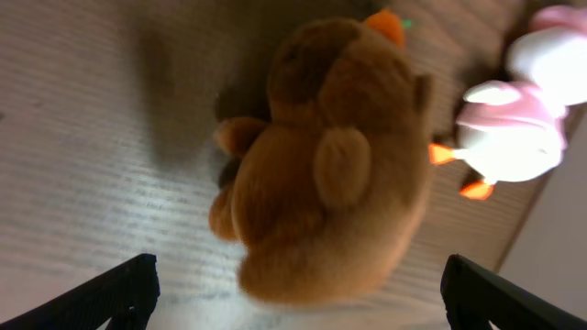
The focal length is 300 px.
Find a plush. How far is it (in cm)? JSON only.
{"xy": [321, 204], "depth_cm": 9.5}
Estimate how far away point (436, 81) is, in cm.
18.7
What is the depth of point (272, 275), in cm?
10.0
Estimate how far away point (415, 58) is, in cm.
18.0
